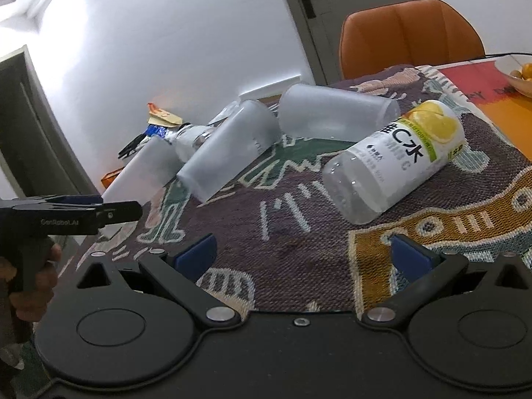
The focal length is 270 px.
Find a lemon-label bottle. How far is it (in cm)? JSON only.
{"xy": [397, 162], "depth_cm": 19.9}
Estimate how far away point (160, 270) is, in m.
0.07
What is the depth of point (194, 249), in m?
0.11
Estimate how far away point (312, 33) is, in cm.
156.1
